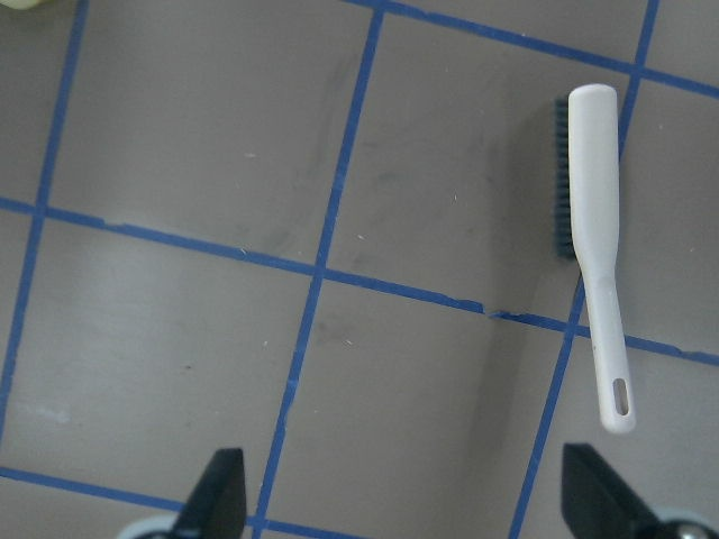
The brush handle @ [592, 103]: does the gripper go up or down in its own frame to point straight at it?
up
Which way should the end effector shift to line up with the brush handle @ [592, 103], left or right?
right
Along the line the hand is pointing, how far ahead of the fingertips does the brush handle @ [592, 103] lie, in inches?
10.7
